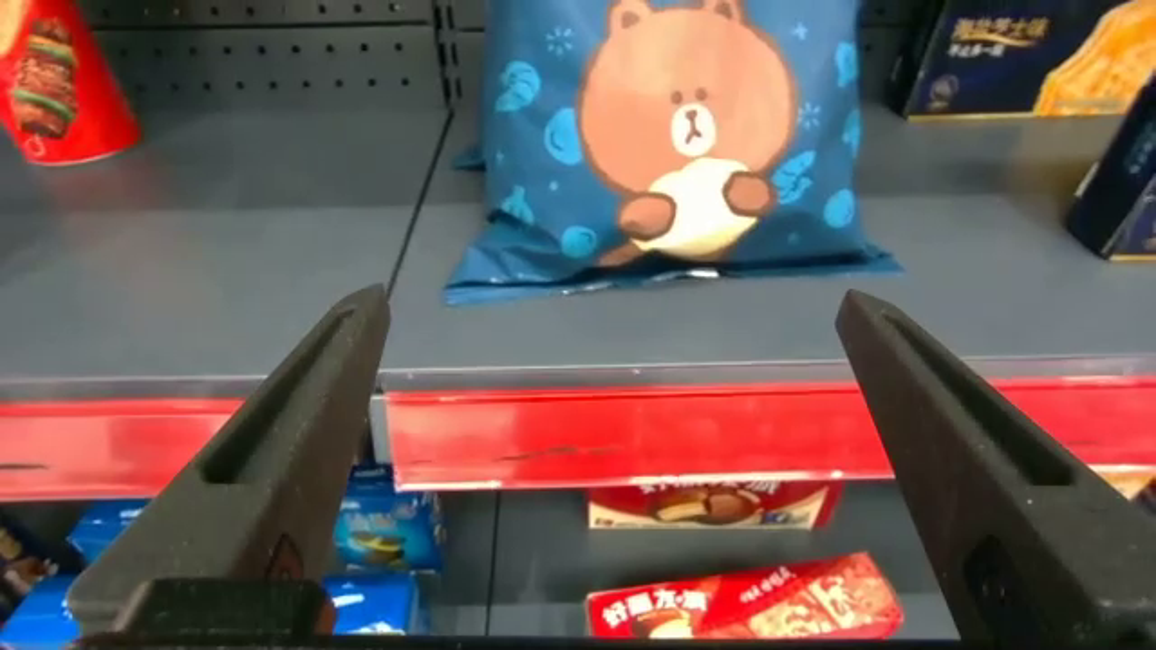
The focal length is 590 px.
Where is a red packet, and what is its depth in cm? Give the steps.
Position in the image: (741, 504)
Opposite edges: (589, 504), (833, 504)
Size in pixels = 833 - 589 = 244 px
True size ~ 27.1 cm
Depth = focal length * true size / size in pixels = 590 * 27.1 / 244 = 65.5 cm
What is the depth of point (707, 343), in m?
0.253
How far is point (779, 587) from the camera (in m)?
0.506
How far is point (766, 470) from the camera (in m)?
0.251
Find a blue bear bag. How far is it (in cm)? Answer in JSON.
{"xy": [672, 127], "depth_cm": 24.1}
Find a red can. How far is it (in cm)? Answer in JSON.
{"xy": [69, 123], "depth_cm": 38.0}
